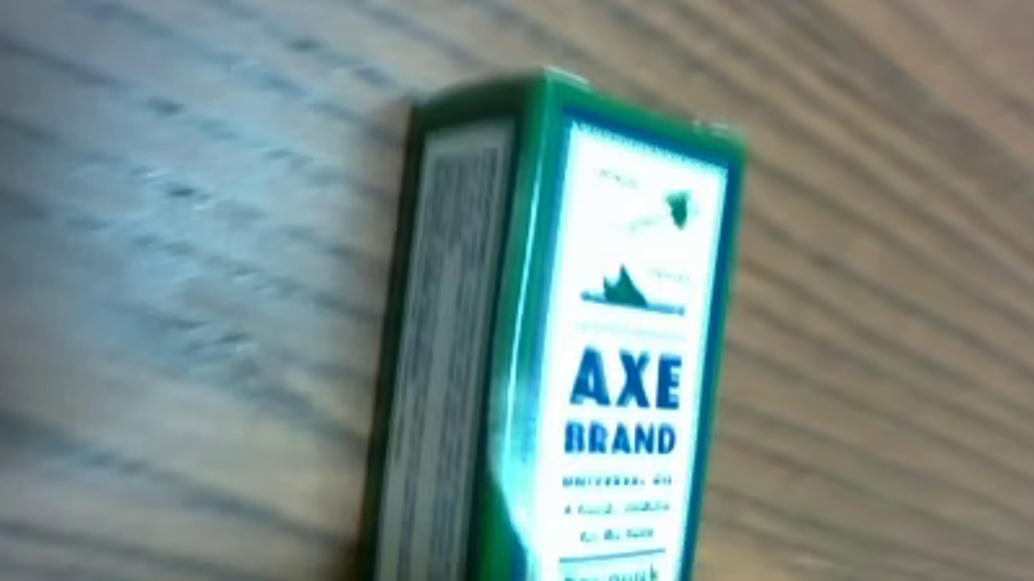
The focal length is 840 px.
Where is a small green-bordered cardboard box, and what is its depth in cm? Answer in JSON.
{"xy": [571, 193], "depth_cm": 8.5}
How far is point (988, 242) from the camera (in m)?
0.20
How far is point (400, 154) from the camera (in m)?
0.10
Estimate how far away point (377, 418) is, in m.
0.10
